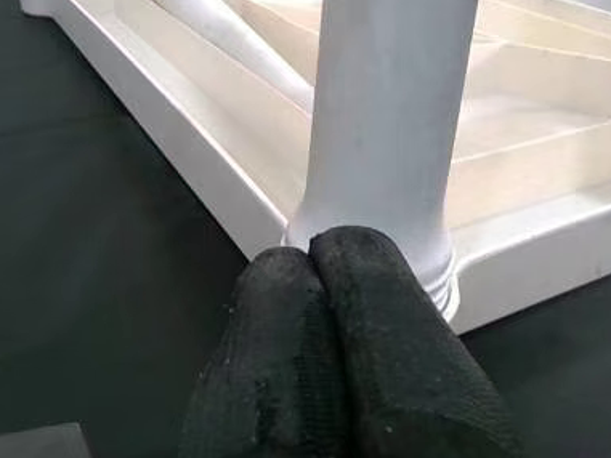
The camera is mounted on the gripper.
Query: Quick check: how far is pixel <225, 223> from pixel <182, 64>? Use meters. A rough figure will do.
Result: Roughly 0.15 m.
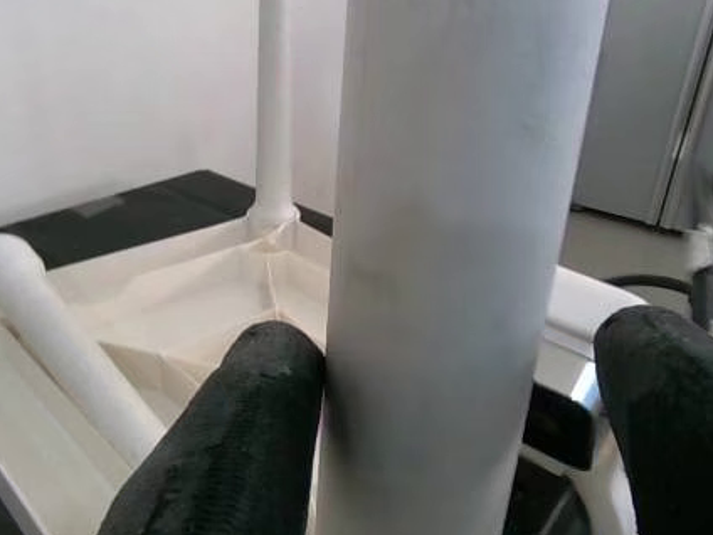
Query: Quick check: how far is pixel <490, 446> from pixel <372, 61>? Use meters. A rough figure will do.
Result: Roughly 0.05 m.
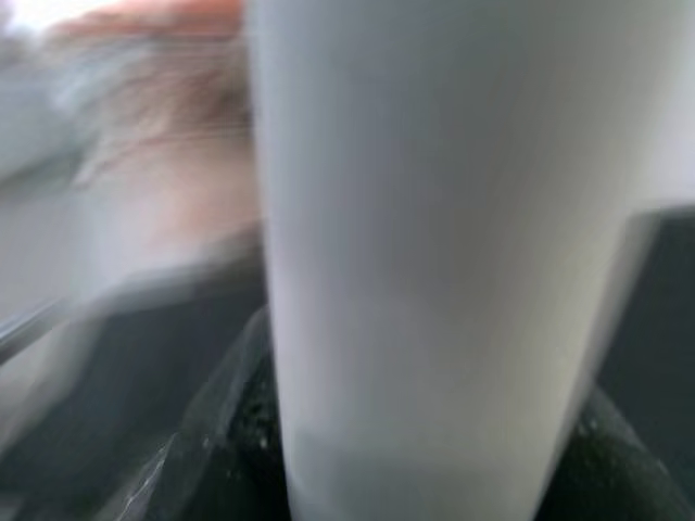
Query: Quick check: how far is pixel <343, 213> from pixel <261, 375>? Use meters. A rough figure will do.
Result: Roughly 0.03 m.
